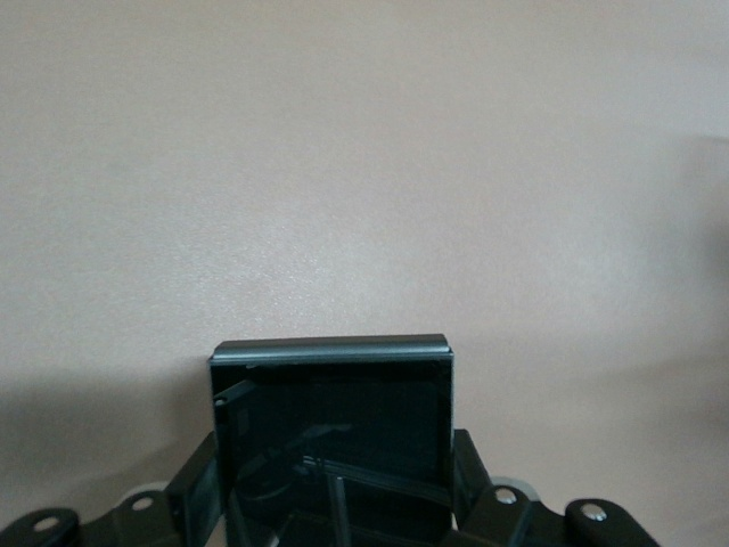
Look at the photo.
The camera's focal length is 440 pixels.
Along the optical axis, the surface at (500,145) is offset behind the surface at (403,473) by 110 millimeters.
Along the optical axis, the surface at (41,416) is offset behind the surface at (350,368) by 27 millimeters.
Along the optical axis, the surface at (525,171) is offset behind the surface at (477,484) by 127 millimeters.
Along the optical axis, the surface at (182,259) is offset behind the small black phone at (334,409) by 48 millimeters.
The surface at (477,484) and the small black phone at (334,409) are 44 millimeters apart.
